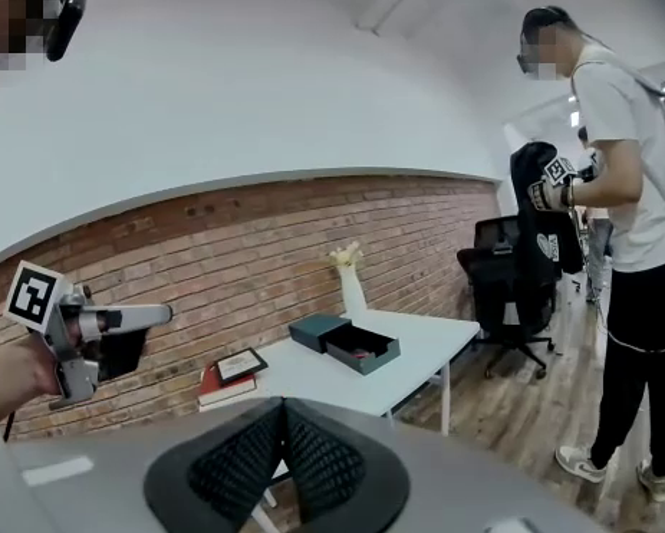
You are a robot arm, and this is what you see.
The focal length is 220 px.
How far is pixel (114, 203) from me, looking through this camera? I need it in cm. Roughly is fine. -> about 49 cm
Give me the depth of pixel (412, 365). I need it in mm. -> about 503 mm
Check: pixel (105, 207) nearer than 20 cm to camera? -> no
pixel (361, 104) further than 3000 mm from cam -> no
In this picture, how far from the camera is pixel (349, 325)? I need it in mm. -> about 748 mm
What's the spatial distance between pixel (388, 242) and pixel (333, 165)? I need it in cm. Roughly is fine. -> about 55 cm
